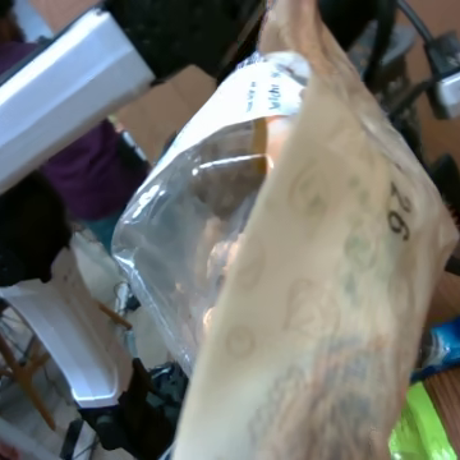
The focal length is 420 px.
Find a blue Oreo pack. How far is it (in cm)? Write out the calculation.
Location: (450, 346)
Endpoints: (434, 326), (447, 368)
Size in pixels = sqrt((447 - 434)^2 + (368 - 326)^2) = 44 px
Actual size: about 4.8 cm
Depth = focal length * actual size / size in pixels = 420 * 4.8 / 44 = 45.8 cm
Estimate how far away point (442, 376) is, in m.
0.473
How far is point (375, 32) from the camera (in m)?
0.264
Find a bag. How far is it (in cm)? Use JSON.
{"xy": [302, 238], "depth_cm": 7.1}
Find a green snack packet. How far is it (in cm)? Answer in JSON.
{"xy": [421, 421], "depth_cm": 44.2}
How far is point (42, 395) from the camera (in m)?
2.057
